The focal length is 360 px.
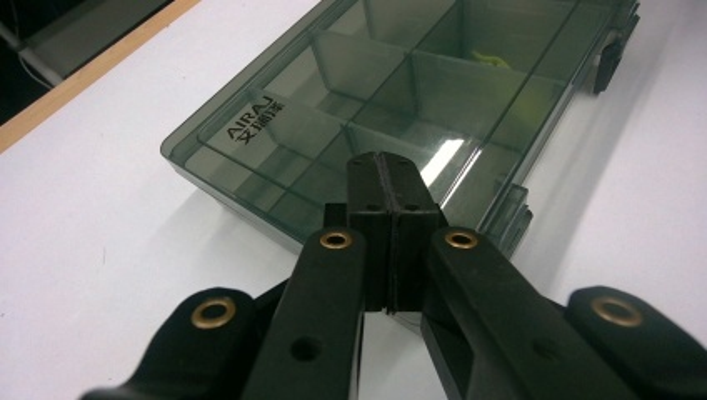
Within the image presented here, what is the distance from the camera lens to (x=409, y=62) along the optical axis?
0.531 ft

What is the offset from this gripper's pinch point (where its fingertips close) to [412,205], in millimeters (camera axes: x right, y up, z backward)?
(4, 1, 25)

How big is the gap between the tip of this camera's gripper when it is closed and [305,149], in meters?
0.045

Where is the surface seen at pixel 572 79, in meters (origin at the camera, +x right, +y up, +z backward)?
(0.081, 0.045, -0.133)

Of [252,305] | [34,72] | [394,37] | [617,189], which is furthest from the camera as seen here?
[34,72]

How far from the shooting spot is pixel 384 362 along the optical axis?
5.08 inches

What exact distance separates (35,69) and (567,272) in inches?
66.27

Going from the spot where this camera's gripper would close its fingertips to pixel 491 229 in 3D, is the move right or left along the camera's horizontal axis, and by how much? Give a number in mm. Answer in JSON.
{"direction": "right", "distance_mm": 33}

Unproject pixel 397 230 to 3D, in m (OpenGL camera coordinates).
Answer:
(0.010, -0.007, -0.085)

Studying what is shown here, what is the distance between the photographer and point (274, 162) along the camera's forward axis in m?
0.137

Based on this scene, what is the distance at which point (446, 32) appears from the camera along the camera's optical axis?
0.177m

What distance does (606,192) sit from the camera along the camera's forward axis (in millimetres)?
147

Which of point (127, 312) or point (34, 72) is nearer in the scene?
point (127, 312)

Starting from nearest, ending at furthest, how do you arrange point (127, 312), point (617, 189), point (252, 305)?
1. point (252, 305)
2. point (617, 189)
3. point (127, 312)

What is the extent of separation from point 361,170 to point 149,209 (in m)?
0.153

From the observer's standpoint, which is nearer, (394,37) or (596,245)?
(596,245)

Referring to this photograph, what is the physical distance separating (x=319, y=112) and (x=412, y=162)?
0.053m

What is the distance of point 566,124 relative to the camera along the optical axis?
0.560 ft

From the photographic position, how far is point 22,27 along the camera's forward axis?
1.280m

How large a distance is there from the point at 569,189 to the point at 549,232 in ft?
0.077

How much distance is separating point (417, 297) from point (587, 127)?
0.133 m

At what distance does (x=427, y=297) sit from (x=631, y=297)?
39 millimetres

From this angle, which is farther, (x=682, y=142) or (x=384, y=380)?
(x=682, y=142)

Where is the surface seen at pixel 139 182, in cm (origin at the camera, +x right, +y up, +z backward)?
(-13.1, 1.1, -21.9)

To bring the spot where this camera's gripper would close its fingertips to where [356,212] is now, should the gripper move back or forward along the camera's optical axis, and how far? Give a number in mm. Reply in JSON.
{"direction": "back", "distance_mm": 27}

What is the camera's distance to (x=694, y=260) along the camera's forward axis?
125 millimetres

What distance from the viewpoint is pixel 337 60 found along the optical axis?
0.195 meters
